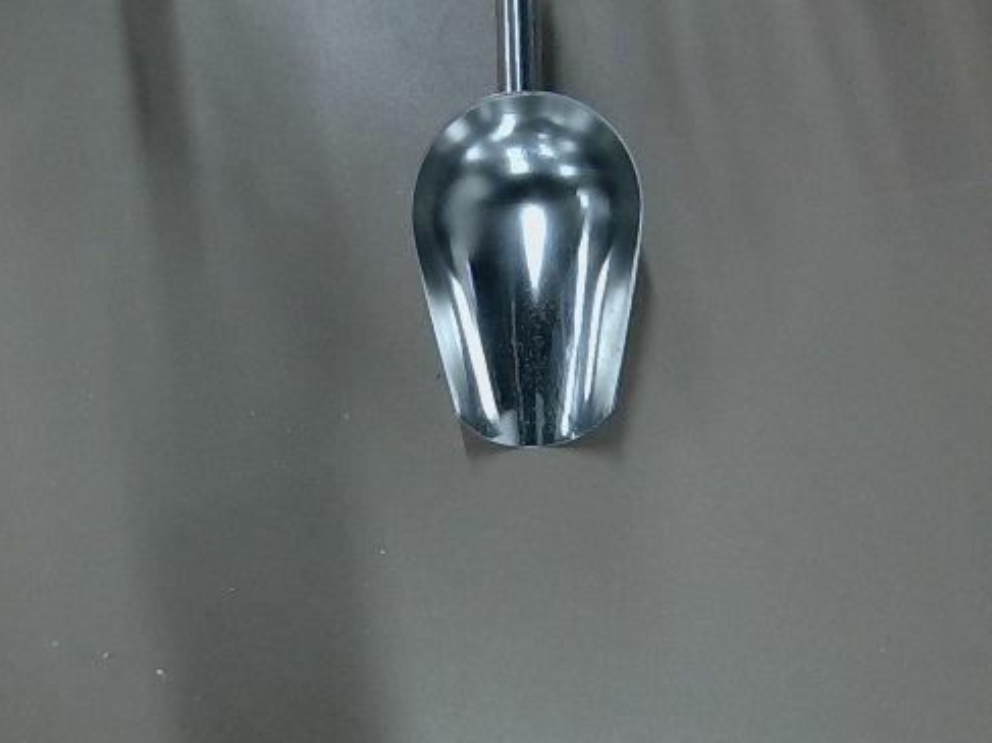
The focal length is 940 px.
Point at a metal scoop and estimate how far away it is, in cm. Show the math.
Location: (528, 184)
Edges: (416, 190), (638, 190)
Span in the image = 638 - 416 = 222 px
Actual span ≈ 9.3 cm
Depth = focal length · actual span / span in the image = 940 · 9.3 / 222 = 39.4 cm
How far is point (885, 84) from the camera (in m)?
0.424
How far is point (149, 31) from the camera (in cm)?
45.6
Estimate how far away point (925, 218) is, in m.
0.417
